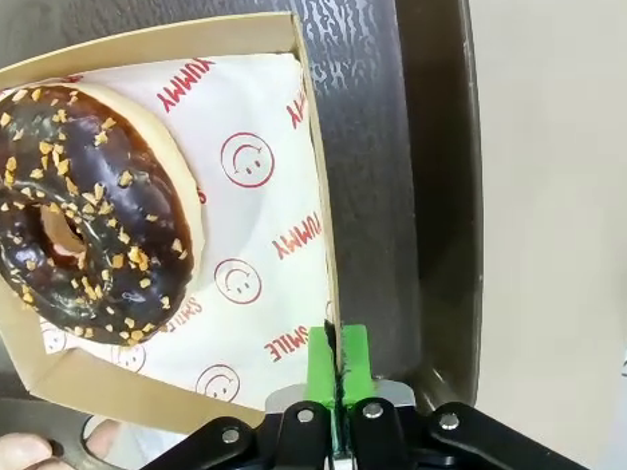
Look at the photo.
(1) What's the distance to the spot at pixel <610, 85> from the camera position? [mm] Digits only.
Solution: 380
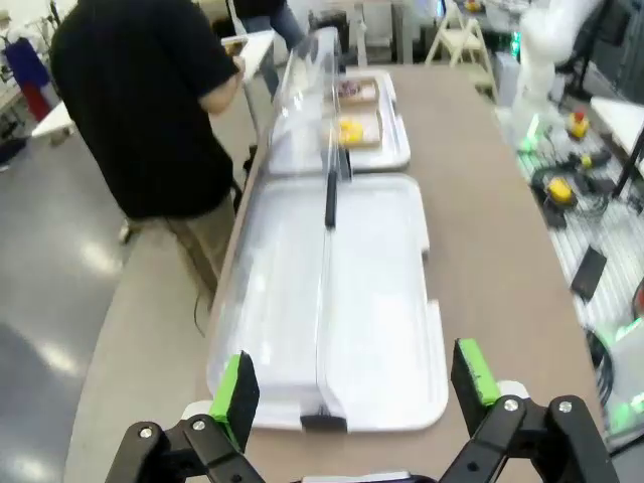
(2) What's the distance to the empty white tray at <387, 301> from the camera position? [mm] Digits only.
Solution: 534
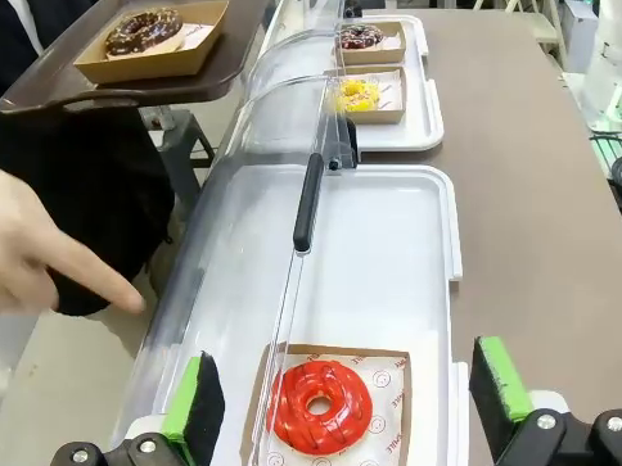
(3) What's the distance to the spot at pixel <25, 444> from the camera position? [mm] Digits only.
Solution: 1274
